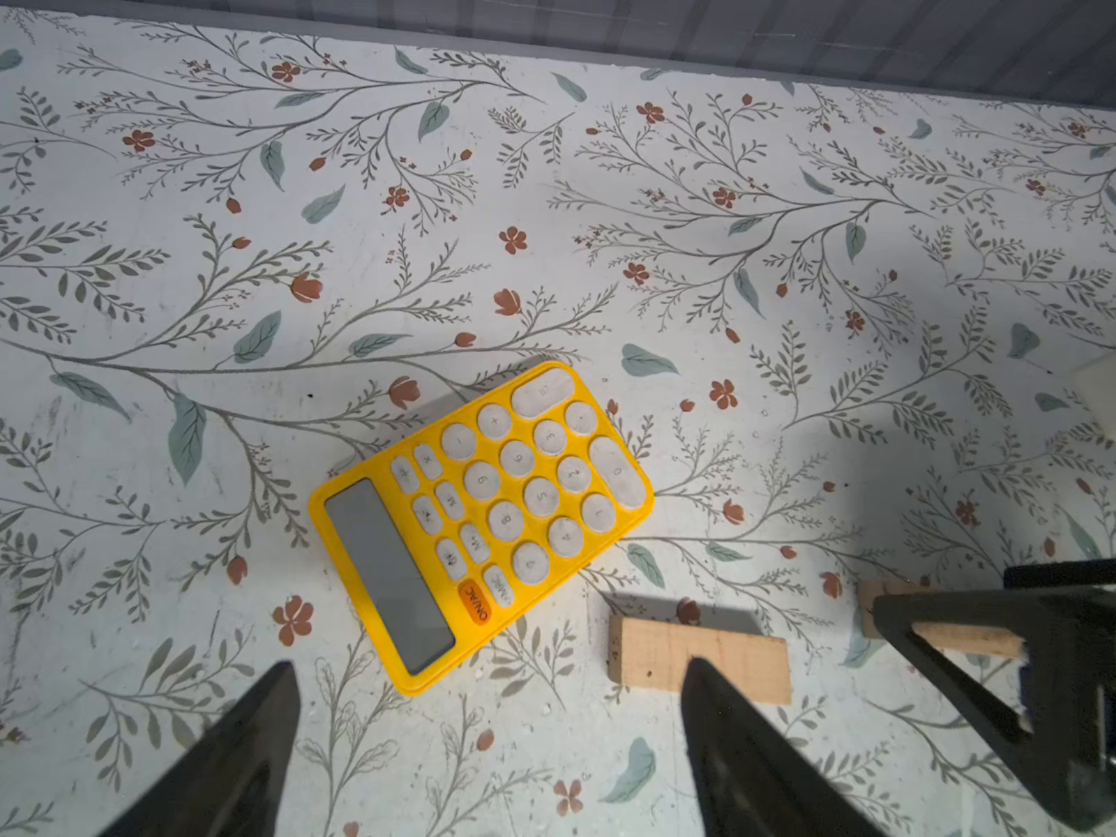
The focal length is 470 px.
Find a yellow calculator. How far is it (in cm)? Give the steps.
Position in the image: (486, 507)
Opposite edges: (352, 599), (625, 445)
Size in pixels = √((625 − 352)² + (599 − 445)²) = 313 px
Real size ≈ 13.8 cm
Depth = focal length × real size ÷ size in pixels = 470 × 13.8 ÷ 313 = 20.7 cm
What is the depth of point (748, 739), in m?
0.072
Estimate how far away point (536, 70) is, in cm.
32.1
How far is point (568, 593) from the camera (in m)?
0.214
